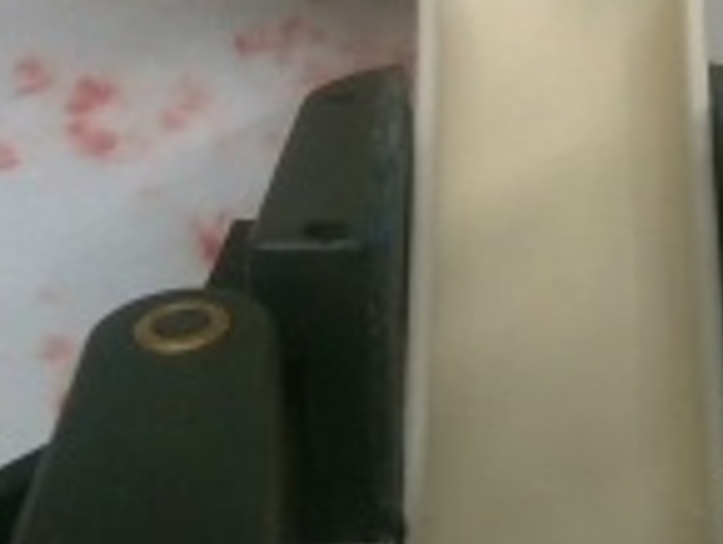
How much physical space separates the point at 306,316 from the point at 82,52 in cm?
5.8

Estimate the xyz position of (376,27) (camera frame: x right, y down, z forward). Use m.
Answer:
(0.002, -0.025, 0.109)

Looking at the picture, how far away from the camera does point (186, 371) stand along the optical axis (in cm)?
6.9

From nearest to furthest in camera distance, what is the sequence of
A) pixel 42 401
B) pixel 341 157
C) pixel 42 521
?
pixel 42 521
pixel 341 157
pixel 42 401

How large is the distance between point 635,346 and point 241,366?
0.138 feet

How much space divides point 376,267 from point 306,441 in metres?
0.013

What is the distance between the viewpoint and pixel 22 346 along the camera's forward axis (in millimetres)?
115

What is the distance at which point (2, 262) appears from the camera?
0.382 feet

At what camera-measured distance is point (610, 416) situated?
0.095 meters

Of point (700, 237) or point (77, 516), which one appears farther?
point (700, 237)

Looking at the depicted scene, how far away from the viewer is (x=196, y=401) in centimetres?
6.6

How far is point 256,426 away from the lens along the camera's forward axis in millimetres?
64

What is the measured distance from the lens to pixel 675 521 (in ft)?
0.307

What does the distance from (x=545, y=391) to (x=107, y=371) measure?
42 mm

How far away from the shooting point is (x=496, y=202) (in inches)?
3.92

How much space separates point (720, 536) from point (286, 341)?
0.145 feet

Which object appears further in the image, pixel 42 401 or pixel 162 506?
pixel 42 401

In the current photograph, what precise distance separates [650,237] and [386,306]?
0.034 meters

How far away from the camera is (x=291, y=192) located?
0.264 feet

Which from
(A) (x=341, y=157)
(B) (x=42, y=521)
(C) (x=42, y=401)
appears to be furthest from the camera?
(C) (x=42, y=401)

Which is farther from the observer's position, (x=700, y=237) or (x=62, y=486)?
(x=700, y=237)

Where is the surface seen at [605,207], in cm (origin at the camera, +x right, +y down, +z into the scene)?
(2.3, -0.6, 9.8)

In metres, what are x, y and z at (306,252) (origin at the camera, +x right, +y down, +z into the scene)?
(-0.003, -0.001, 0.073)
